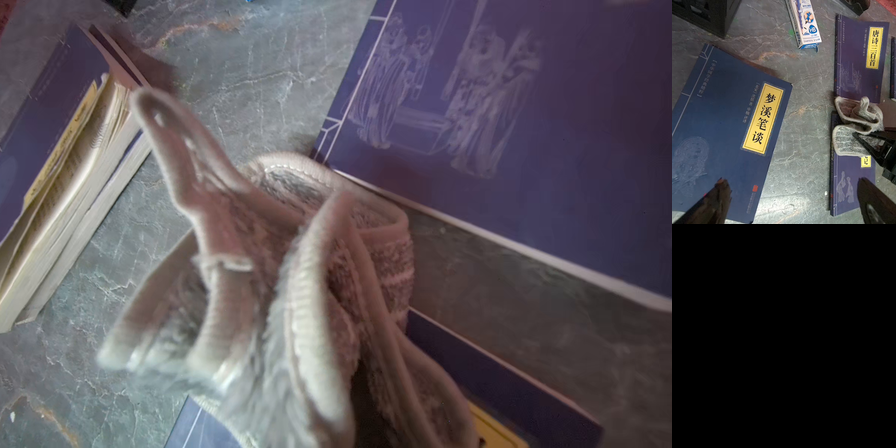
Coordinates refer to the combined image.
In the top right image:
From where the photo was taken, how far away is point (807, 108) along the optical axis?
260 mm

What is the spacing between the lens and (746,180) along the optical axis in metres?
0.18

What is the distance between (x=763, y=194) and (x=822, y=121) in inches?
6.35

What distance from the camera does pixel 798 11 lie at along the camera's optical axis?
248 millimetres

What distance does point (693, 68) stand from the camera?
0.17 meters

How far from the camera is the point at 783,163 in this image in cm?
23.4

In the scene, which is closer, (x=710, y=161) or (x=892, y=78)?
(x=710, y=161)

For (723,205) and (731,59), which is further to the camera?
(731,59)

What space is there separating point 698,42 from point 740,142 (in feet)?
0.47

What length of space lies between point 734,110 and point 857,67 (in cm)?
28.4

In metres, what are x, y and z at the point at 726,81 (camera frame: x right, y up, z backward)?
(-0.077, 0.038, -0.188)

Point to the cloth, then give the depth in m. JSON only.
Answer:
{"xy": [852, 123], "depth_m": 0.260}

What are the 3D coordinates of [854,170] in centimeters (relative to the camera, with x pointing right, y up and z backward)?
(15.5, -12.1, -28.6)

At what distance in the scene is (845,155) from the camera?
27.3 cm

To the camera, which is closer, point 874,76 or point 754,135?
point 754,135

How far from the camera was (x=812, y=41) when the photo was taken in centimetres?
25.5

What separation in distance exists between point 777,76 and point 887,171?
25.4cm

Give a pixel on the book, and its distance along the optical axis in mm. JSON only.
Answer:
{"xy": [850, 187], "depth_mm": 279}

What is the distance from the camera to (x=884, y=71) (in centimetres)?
37.1
